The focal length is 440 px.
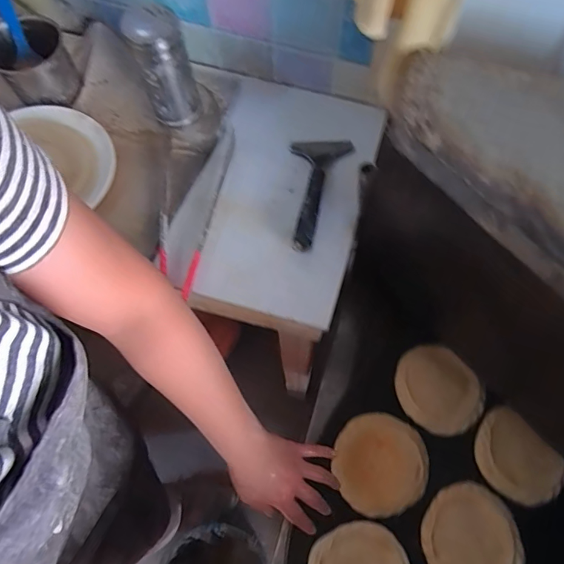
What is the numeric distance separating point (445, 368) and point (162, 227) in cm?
45.6

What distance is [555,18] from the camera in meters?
0.558

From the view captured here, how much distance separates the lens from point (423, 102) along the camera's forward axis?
472mm

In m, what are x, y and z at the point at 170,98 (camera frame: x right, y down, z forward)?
(-0.164, -0.271, 0.674)

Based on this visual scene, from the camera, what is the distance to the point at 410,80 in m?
0.481

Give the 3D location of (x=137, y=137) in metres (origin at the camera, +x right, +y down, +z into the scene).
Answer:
(-0.232, -0.234, 0.740)

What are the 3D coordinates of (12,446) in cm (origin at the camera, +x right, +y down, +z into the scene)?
(-15.8, 9.7, 26.6)

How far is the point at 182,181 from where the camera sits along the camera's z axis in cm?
69.8

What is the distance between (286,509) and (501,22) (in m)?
0.693

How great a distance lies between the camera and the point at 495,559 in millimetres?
548

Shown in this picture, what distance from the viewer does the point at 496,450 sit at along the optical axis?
60.9 centimetres

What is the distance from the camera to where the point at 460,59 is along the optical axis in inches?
19.94

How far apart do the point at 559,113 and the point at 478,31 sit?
240 millimetres

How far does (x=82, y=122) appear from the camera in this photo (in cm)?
72.3

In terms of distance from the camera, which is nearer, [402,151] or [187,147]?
[402,151]

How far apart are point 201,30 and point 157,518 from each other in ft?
2.714

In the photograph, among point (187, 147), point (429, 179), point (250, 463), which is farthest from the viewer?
point (187, 147)

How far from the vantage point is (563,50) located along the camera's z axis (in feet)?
1.938

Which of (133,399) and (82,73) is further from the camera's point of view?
(133,399)

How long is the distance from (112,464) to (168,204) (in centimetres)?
38.3

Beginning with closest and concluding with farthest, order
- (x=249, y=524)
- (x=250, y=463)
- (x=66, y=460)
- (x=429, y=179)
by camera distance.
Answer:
(x=66, y=460), (x=429, y=179), (x=250, y=463), (x=249, y=524)

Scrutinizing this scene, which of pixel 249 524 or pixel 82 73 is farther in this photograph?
pixel 249 524

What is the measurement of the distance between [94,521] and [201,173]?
1.662 ft
